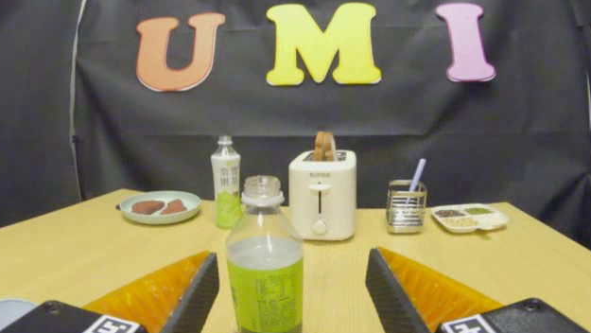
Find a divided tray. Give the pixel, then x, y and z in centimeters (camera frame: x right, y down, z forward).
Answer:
(469, 219), at (37.8, 14.3, 58.3)

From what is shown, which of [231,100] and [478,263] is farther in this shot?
[231,100]

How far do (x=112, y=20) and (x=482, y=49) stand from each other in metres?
1.290

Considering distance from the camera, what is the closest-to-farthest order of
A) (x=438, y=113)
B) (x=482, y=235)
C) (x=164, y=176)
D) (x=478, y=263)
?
(x=478, y=263) → (x=482, y=235) → (x=438, y=113) → (x=164, y=176)

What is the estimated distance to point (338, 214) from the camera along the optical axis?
0.572 meters

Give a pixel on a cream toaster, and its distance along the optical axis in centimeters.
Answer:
(322, 195), 56.5 centimeters

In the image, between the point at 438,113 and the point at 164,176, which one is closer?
the point at 438,113

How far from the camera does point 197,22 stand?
2.749 ft

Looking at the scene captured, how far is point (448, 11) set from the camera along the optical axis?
2.338 feet

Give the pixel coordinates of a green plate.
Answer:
[160,207]

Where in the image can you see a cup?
(8, 313)

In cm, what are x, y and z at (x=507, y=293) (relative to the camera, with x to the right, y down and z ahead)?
(29.1, 21.6, 30.9)

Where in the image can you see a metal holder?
(406, 205)

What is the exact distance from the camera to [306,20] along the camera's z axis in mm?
803

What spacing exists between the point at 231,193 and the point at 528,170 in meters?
0.839

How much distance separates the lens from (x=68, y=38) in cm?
84.4

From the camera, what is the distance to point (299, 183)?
57.1 centimetres

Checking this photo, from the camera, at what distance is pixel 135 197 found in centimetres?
73.9

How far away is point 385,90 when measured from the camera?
0.796 metres

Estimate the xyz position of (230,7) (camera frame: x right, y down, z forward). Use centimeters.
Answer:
(-21.0, -57.1, 82.2)

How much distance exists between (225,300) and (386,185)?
1.972 ft

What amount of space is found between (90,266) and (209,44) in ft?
2.540
